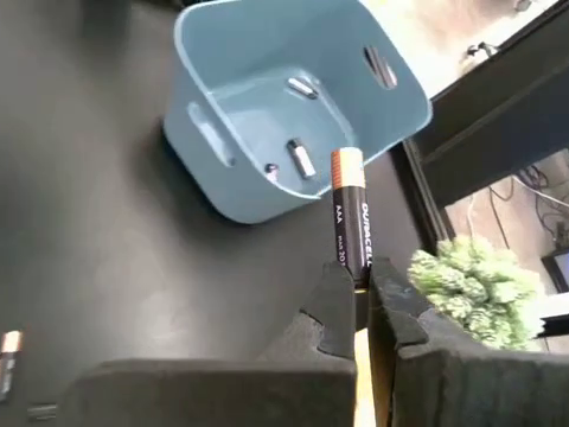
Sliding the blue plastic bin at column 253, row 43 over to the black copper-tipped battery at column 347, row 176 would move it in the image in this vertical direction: down.
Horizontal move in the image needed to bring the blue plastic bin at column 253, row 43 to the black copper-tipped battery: right.
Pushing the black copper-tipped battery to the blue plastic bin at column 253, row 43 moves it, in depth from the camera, farther
